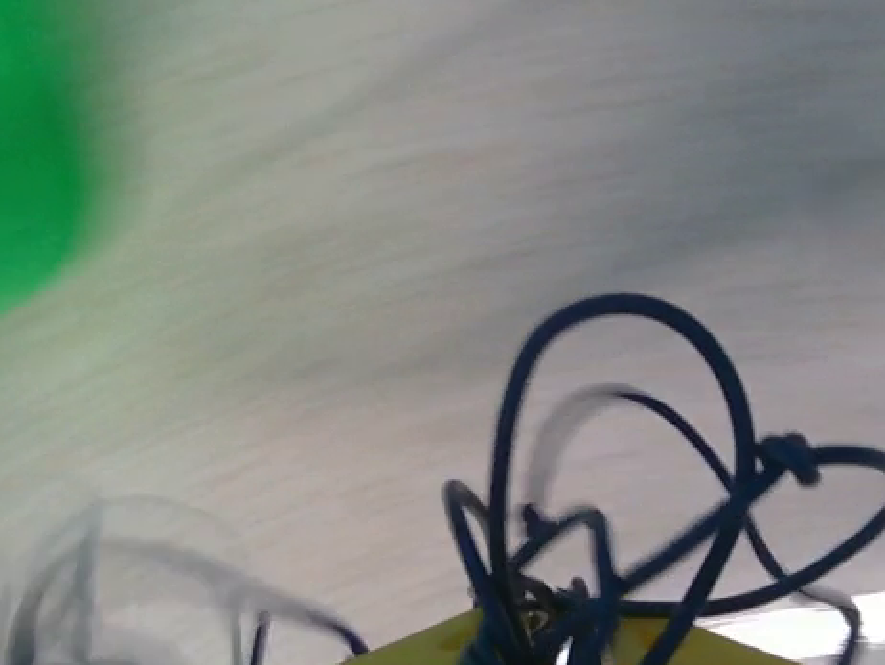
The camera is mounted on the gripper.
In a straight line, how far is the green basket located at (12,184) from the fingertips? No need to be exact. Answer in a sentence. The gap is 0.18 m.
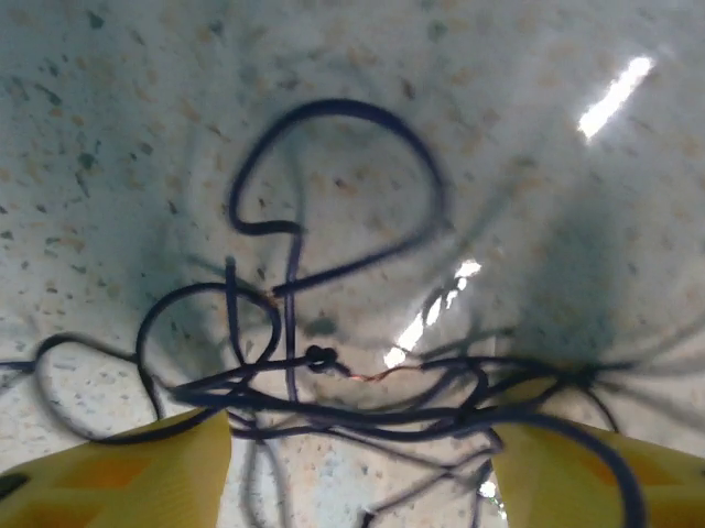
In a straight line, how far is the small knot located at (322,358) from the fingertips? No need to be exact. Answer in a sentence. The gap is 0.02 m.
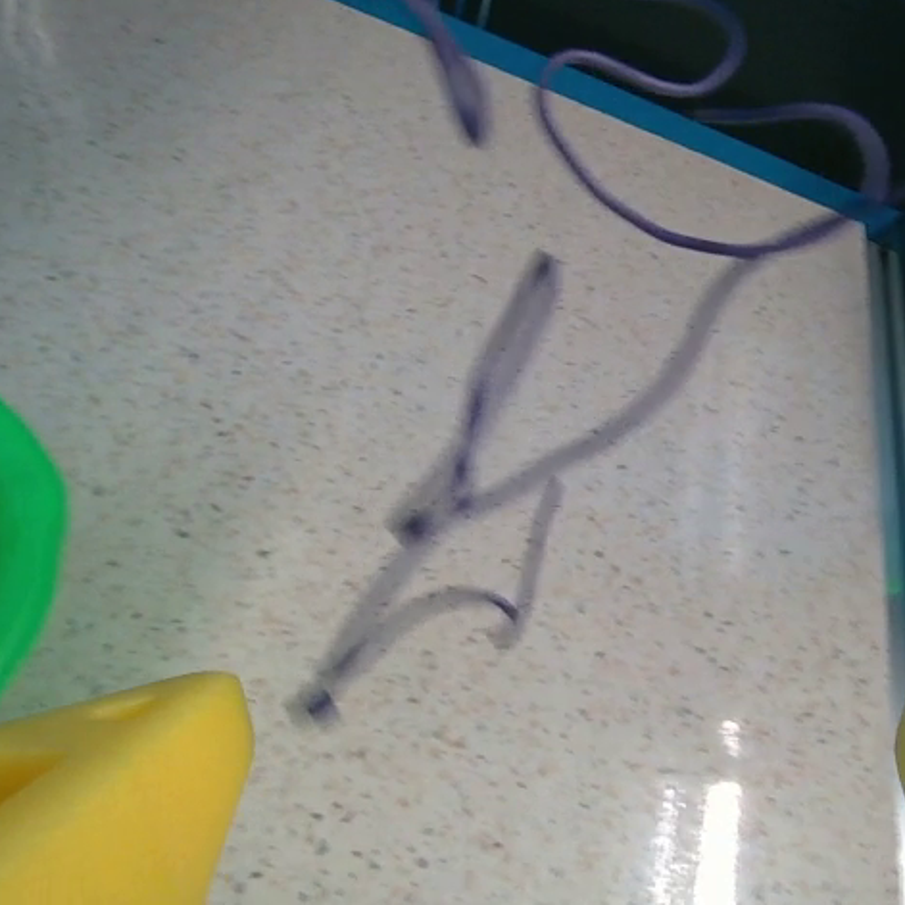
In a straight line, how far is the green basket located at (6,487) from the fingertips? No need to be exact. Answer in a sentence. The gap is 0.18 m.
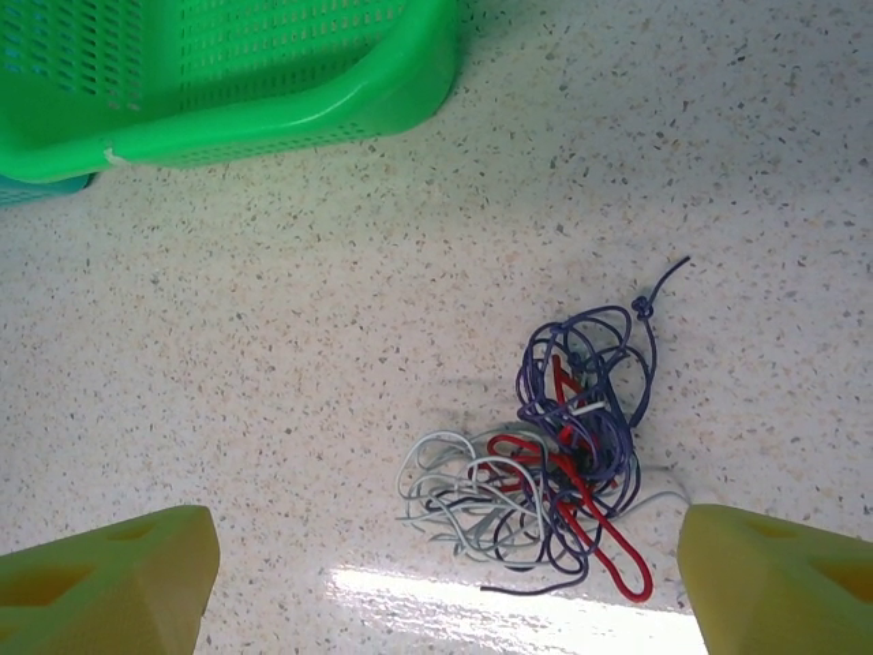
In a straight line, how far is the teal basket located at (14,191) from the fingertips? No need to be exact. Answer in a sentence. The gap is 0.37 m.
